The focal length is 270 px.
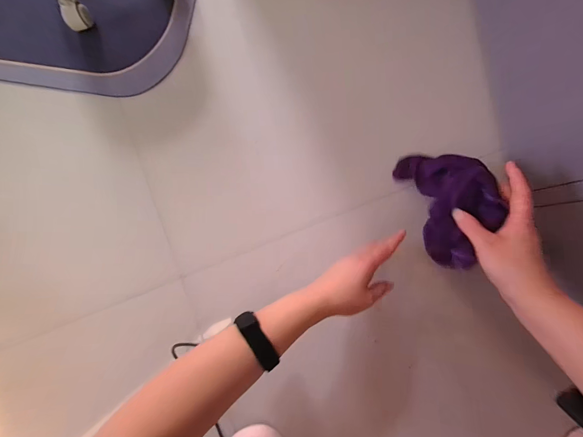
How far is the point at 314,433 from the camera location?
437 mm

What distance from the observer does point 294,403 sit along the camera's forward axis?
1.444ft

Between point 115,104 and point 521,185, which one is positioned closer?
point 521,185

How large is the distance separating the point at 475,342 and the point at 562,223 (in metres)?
0.332

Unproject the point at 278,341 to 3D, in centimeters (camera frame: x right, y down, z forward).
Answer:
(-1.5, 13.4, 29.1)

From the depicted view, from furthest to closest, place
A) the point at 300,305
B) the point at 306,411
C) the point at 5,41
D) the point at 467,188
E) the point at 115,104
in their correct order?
the point at 5,41, the point at 115,104, the point at 306,411, the point at 467,188, the point at 300,305

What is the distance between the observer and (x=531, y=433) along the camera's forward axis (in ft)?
1.636

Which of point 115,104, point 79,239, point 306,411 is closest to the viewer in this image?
point 306,411

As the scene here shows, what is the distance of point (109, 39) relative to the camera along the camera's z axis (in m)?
0.517

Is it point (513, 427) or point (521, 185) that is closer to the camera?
point (521, 185)

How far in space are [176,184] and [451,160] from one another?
45.6cm

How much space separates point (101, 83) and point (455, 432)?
966 millimetres

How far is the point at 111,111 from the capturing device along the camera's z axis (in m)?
0.489

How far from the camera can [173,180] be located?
18.84 inches

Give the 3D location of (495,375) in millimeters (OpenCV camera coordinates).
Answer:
(418, 323, 551)

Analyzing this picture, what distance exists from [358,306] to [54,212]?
0.854m

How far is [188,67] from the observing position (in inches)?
19.68

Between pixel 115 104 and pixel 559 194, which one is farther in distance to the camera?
pixel 115 104

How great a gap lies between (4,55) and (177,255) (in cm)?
60.7

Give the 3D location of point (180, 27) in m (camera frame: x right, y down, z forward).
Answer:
(-0.206, -0.354, 0.495)

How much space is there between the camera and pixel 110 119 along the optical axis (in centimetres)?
49.1

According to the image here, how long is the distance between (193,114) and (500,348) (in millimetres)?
766

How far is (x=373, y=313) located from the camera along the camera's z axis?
1.597 ft
